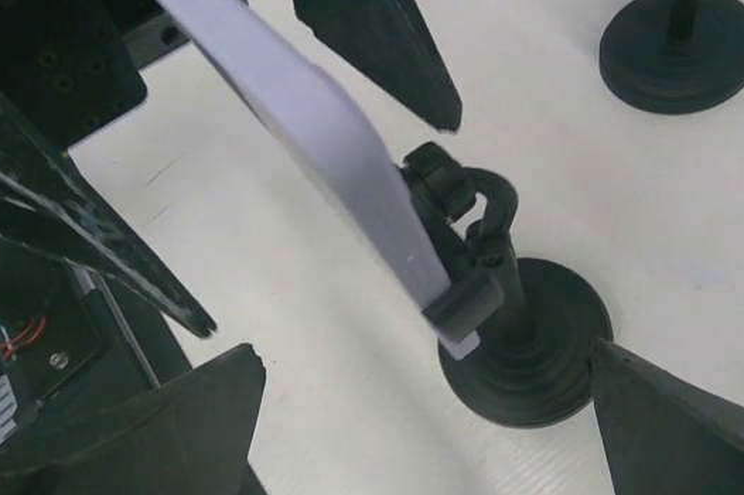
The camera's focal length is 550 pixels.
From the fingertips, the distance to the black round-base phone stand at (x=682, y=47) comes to 36.4 cm.
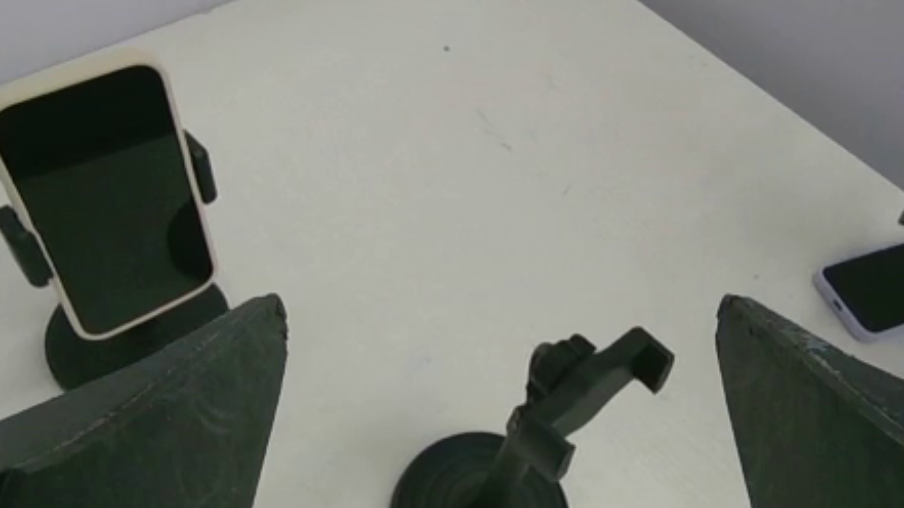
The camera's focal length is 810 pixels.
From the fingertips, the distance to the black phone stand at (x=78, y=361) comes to 43.9 cm.
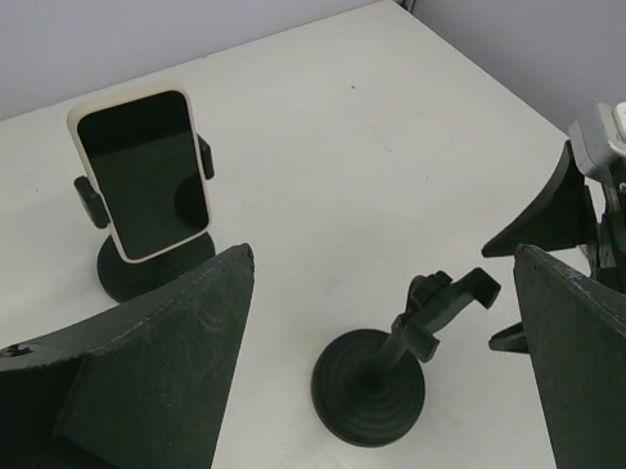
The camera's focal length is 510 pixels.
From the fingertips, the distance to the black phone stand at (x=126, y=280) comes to 42.6 cm.
